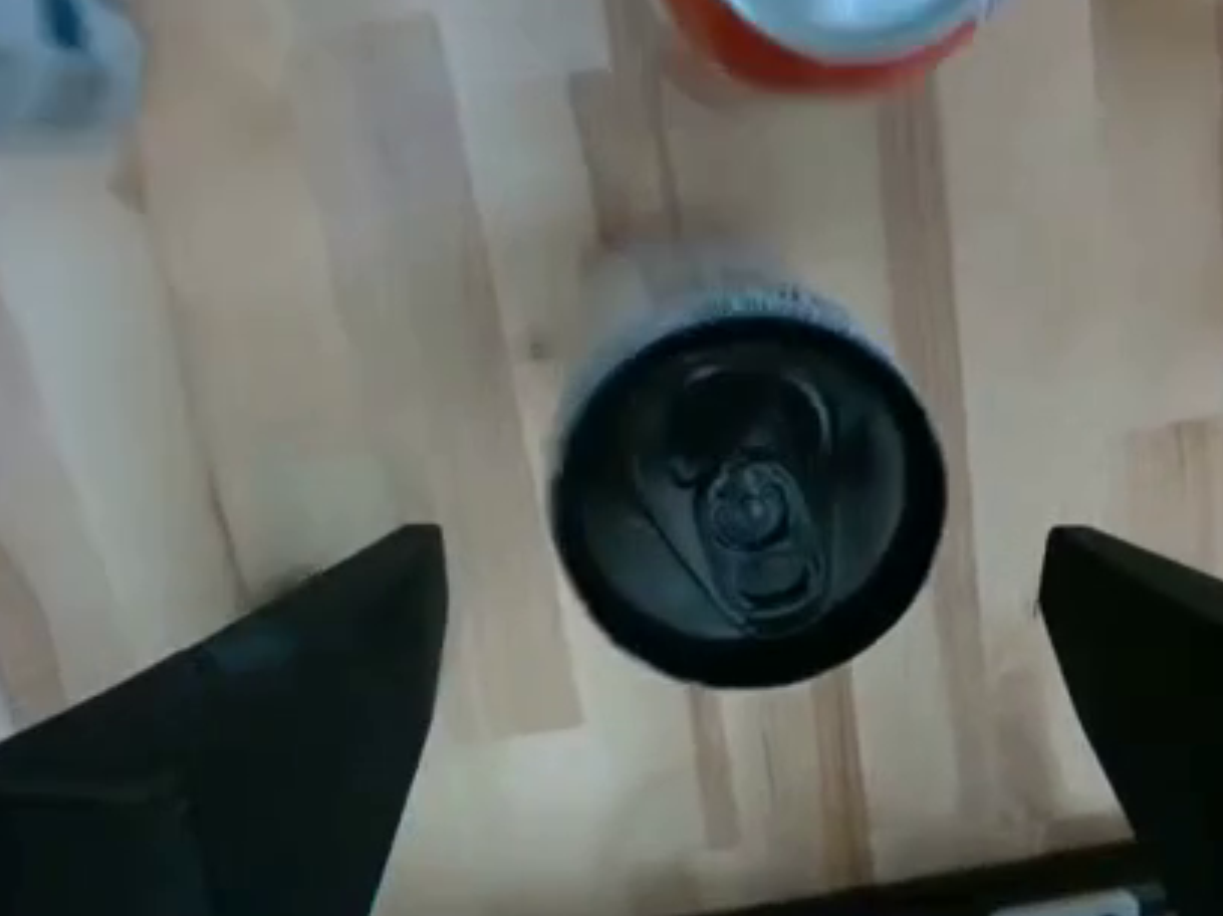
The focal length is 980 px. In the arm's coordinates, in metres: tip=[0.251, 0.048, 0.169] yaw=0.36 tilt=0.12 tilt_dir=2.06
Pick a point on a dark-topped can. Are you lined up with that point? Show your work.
Dark-topped can: at (748, 504)
Going straight down, the gripper lands at: (758, 499)
Offset right in the image: about -0.002 m
Offset up in the image: about -0.002 m
Image right, in the arm's axes = (cos(yaw), sin(yaw)) = (cos(0.36), sin(0.36)) = (0.936, 0.352)
Image up, in the arm's axes = (-sin(yaw), cos(yaw)) = (-0.352, 0.936)
Move = offset right * image right + offset up * image up = -0.002 * (0.936, 0.352) + (-0.002) * (-0.352, 0.936) = (-0.001, -0.003) m
Goal = tip + move = (0.251, 0.048) + (-0.001, -0.003) = (0.250, 0.045) m
Distance to move = sqrt((-0.001)^2 + (-0.003)^2) = 0.003 m
Lined up (within 0.02 m)? 0.003 < 0.02, so yes
